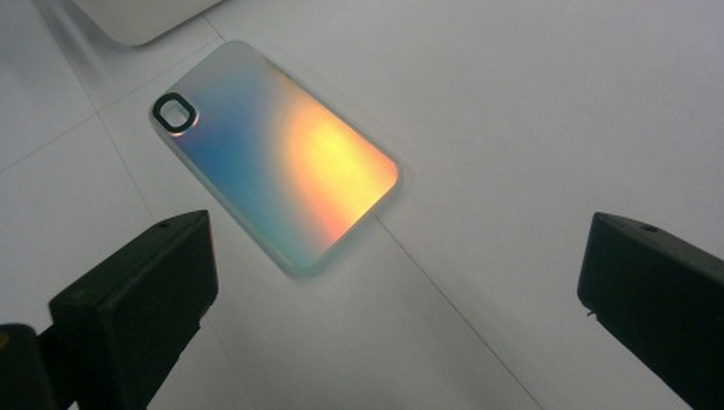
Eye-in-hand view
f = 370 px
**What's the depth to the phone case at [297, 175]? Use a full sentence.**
Relative to the camera, the phone case at [297, 175] sits at a depth of 0.194 m.

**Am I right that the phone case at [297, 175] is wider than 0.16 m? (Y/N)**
N

